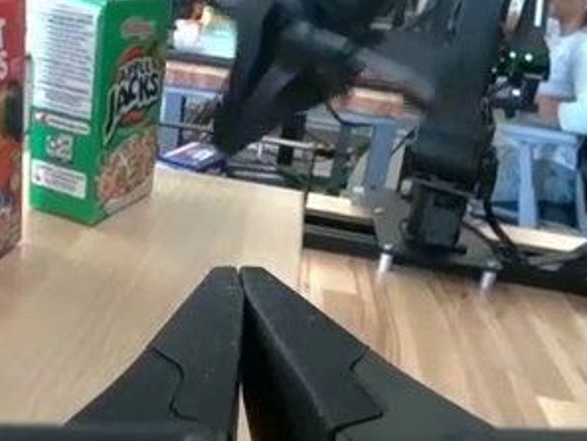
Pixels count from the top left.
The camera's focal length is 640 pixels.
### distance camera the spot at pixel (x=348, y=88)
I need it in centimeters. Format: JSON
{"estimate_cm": 36.5}

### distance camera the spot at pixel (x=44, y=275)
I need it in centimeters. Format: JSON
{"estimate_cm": 28.3}

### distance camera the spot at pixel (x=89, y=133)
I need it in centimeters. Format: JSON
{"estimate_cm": 31.6}

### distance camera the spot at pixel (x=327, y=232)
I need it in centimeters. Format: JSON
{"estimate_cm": 74.2}

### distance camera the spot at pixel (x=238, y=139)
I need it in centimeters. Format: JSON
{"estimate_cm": 36.4}

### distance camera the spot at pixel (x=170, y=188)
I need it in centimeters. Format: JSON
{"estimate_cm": 41.3}

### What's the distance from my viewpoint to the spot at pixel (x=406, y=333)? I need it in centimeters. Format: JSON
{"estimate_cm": 59.9}

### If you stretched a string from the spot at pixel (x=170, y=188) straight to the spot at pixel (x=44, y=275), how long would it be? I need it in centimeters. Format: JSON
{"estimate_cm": 14.2}

